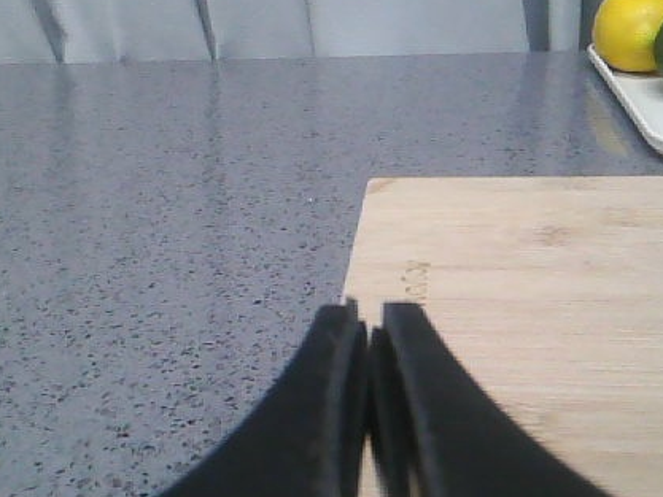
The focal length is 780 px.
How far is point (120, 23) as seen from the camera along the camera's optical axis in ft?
2.22

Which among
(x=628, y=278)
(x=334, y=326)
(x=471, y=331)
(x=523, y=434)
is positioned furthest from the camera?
(x=628, y=278)

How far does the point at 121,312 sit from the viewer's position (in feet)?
1.04

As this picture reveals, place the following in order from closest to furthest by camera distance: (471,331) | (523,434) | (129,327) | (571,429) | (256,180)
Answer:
1. (523,434)
2. (571,429)
3. (471,331)
4. (129,327)
5. (256,180)

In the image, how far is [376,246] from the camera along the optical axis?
0.32 m

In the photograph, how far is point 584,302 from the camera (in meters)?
0.27

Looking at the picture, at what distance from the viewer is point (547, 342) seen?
0.25 m

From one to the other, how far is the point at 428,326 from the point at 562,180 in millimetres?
271

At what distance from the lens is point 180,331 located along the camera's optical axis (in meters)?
0.30

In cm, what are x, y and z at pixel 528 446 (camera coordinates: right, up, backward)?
(1.9, -1.9, -7.9)

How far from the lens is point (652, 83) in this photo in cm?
54.0

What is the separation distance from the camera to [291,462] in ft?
0.25

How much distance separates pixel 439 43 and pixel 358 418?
606 millimetres

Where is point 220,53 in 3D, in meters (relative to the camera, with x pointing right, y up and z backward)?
(-0.099, 0.174, -0.685)

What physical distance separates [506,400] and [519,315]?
0.05 meters

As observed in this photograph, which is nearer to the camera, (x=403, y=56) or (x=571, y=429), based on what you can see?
(x=571, y=429)

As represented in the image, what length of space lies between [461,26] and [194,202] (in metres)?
0.35

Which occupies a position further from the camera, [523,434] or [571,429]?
[571,429]

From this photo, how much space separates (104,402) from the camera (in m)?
0.27

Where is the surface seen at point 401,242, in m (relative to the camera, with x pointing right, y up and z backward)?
(0.029, 0.003, -0.318)

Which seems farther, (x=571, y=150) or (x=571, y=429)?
(x=571, y=150)

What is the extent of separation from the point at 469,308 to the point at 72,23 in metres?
0.54

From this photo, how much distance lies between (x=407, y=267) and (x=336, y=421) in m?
0.21
